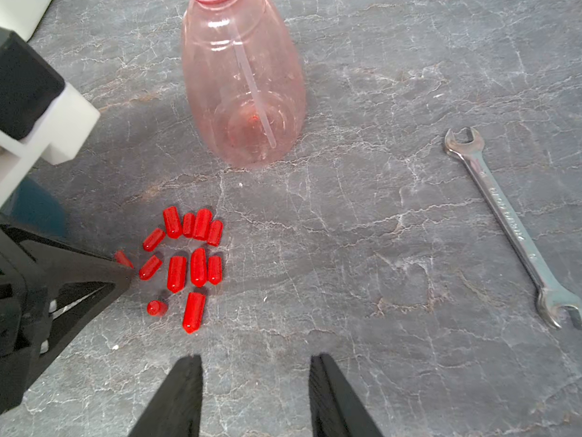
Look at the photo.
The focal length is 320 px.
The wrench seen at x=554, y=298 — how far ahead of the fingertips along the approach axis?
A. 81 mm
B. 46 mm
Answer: A.
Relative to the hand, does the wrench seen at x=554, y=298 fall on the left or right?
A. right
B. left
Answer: A.
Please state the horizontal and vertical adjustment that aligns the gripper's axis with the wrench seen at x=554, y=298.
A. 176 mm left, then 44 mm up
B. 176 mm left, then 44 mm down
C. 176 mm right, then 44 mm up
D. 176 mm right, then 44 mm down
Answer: D.
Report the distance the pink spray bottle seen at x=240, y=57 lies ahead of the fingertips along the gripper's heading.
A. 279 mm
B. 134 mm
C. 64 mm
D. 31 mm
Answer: B.
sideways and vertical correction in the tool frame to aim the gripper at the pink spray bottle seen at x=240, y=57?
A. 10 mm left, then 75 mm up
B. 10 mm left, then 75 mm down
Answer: A.
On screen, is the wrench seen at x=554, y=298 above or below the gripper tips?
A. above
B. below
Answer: A.
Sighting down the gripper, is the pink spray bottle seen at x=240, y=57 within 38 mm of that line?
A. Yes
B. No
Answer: B.
